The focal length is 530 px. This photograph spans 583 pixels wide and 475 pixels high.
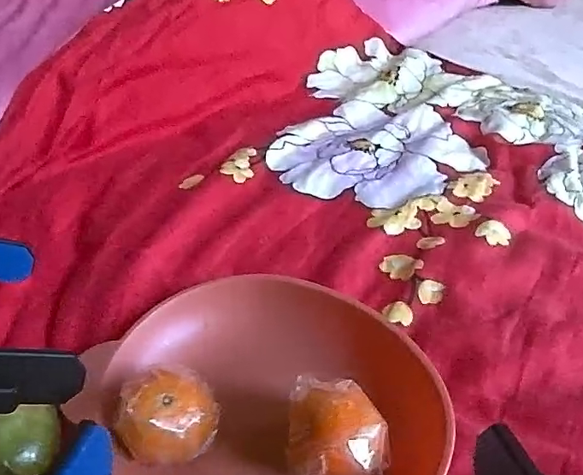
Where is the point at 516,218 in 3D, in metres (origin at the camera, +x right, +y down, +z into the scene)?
(0.136, -0.014, 0.298)

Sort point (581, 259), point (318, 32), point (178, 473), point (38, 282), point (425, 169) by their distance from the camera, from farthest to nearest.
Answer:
1. point (318, 32)
2. point (425, 169)
3. point (38, 282)
4. point (581, 259)
5. point (178, 473)

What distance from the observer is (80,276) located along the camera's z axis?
0.293 m

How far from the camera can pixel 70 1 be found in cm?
45.0

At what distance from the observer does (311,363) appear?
0.234 meters

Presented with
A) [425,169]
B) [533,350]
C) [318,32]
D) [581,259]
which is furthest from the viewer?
[318,32]

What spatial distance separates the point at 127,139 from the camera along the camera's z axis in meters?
0.433

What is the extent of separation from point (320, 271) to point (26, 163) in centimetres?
27.9

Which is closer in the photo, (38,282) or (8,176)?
(38,282)

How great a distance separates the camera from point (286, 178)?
35.4 centimetres

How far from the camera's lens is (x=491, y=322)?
0.797ft

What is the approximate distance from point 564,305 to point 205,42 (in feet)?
1.186

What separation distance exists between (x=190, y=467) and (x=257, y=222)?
0.157 metres

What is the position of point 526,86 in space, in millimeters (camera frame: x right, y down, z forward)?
(266, -178, 542)

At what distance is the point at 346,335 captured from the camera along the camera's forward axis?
9.29 inches

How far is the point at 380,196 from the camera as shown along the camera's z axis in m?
0.331

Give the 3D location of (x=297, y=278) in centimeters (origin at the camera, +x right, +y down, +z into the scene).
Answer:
(0.3, 2.2, 28.4)

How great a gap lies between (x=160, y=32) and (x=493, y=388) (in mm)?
382

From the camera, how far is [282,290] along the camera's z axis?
0.842 ft

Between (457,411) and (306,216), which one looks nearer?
(457,411)

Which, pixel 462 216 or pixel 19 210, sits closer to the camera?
pixel 462 216

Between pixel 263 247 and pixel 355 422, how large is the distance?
147 millimetres

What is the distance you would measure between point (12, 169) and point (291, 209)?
252 mm
